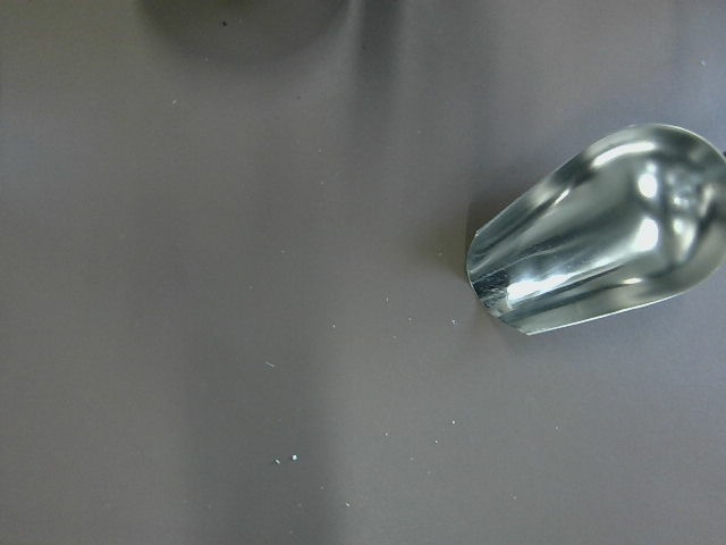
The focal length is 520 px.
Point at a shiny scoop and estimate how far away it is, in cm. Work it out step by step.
Location: (621, 229)
Edge pixels: (576, 156), (627, 309)
Span in pixels = √((627 - 576)² + (309 - 156)²) = 161 px
Physical span ≈ 9.5 cm
Distance = focal length × physical span / span in pixels = 520 × 9.5 / 161 = 30.7 cm
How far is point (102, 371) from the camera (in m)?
0.330
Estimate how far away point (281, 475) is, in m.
0.331
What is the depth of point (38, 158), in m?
0.329
